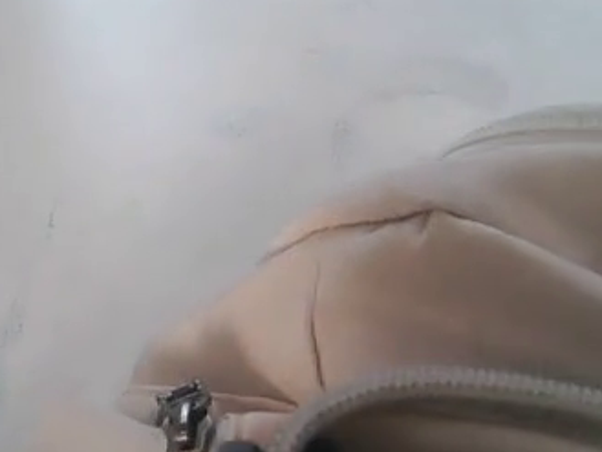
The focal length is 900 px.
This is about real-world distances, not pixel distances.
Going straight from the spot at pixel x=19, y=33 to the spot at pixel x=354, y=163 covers 19.7 cm.
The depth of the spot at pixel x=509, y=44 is 46.6 cm.
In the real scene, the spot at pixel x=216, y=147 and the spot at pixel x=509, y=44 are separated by 16.0 cm, point to point.
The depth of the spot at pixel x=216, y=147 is 42.5 cm.
